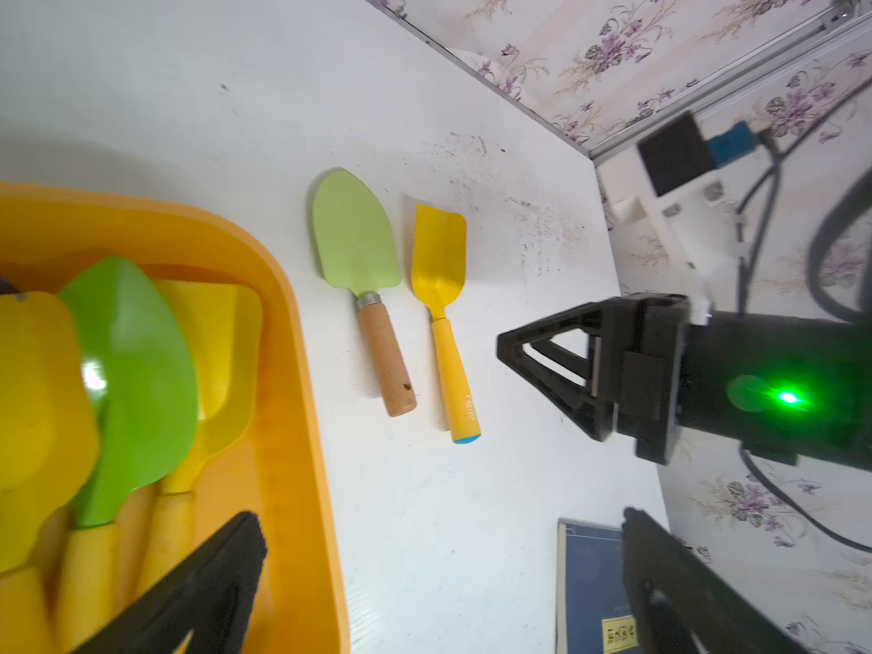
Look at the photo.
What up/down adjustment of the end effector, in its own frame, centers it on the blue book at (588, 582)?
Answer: 350 millimetres down.
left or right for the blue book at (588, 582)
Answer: Right.
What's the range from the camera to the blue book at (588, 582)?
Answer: 419 millimetres.
